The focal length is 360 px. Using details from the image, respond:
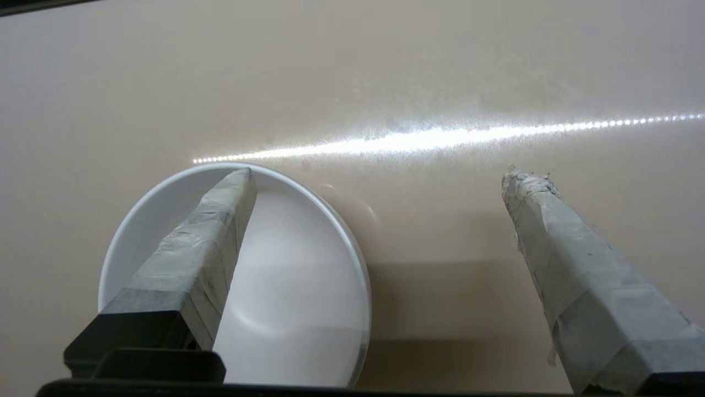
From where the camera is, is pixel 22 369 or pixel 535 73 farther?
pixel 22 369

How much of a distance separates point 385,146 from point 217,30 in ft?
0.423

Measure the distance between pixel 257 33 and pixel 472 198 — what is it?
0.526 feet

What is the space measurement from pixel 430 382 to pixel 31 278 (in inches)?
10.27

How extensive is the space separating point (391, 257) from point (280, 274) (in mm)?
63

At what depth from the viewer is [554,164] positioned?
0.187m

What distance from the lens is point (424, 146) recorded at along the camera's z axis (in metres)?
0.198

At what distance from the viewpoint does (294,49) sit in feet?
0.697

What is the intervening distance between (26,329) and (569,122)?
0.353m

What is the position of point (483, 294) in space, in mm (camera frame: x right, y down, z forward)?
(69, 50, 190)

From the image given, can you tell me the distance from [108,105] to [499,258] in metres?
0.258

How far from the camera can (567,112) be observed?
18.8 cm

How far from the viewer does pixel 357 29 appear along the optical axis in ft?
0.680

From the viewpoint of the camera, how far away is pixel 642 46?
18.3 cm

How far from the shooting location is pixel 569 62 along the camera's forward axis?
189 millimetres

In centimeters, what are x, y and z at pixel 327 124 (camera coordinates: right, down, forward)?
(-1.5, -4.4, 20.7)

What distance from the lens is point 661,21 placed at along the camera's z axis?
0.183 metres

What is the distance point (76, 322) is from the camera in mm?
225

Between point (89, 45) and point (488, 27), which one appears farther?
point (89, 45)

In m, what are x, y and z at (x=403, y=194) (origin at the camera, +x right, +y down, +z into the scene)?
(0.028, -0.003, 0.199)
